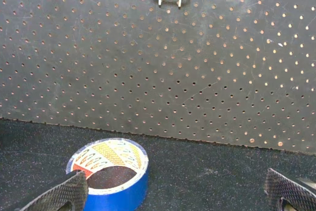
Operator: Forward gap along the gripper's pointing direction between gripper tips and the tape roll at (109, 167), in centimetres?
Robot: 14.1
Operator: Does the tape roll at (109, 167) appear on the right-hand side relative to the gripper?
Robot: no
